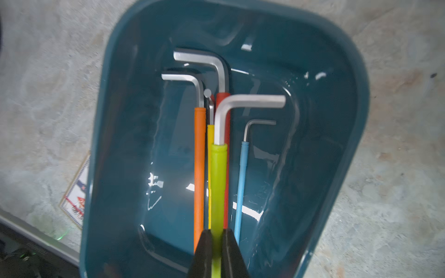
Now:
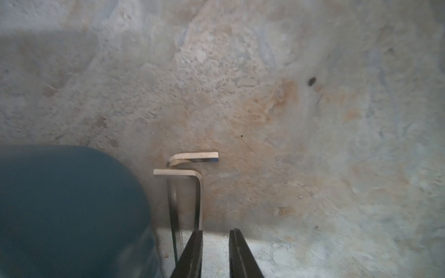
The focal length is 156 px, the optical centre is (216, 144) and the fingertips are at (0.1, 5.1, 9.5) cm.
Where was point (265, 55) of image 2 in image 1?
[410, 52]
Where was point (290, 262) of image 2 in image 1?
[374, 196]
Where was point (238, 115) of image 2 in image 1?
[377, 83]
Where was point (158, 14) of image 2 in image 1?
[354, 10]
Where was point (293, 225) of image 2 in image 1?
[386, 168]
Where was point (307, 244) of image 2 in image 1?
[391, 185]
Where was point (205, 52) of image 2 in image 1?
[373, 39]
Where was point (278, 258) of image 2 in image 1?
[366, 191]
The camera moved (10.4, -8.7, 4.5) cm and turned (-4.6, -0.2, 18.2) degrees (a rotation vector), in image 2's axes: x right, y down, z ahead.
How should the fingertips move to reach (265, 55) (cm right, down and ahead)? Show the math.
Match in image 1: (410, 52)
Lens distortion: small
Without the rotation = (410, 52) rotated by (4.6, 0.2, -18.2) degrees = (382, -28)
Parallax in x = 382 - 265 = 117 px
Pixels from centre = 382 - 216 = 166 px
Depth = (focal length · move right - pixels from centre · move ahead) / parallax = (156 · 10.4 - 166 · 4.5) / 117 = (1622.4 - 747) / 117 = 875.4 / 117 = 7.5 cm
Right of the camera ≈ 2.3 cm
Down from the camera ≈ -4.0 cm
From the fingertips = (right, down, depth) - fingertips = (2.3, -4.0, 7.5) - (0.1, 5.1, 9.5) = (2.2, -9.1, -2.0) cm
Would the fingertips close on that exact spot? no
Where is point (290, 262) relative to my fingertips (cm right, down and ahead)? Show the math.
Match in image 1: (374, 196)
Lens distortion: small
Without the rotation = (374, 196) rotated by (4.6, 0.2, -18.2) degrees = (380, 132)
Parallax in y = 132 - 262 = -130 px
Pixels from centre = 132 - 144 = -12 px
Depth = (focal length · move down - pixels from centre · move ahead) / parallax = (156 · (-8.7) - (-12) · 4.5) / (-130) = (-1357.2 - (-54)) / (-130) = -1303.2 / (-130) = 10.0 cm
Right of the camera ≈ 4.8 cm
Down from the camera ≈ 7.0 cm
From the fingertips = (right, down, depth) - fingertips = (4.8, 7.0, 10.0) - (0.1, 5.1, 9.5) = (4.7, 1.9, 0.5) cm
Would the fingertips close on that exact spot? no
